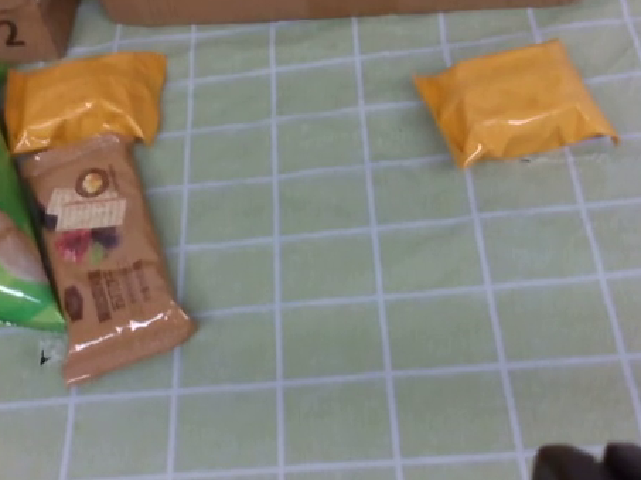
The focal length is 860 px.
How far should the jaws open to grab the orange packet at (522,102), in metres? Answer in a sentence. Side to side, the width of the orange packet at (522,102) is about 0.072m.
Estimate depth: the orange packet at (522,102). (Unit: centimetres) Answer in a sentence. The orange packet at (522,102) appears at a camera distance of 41.5cm.
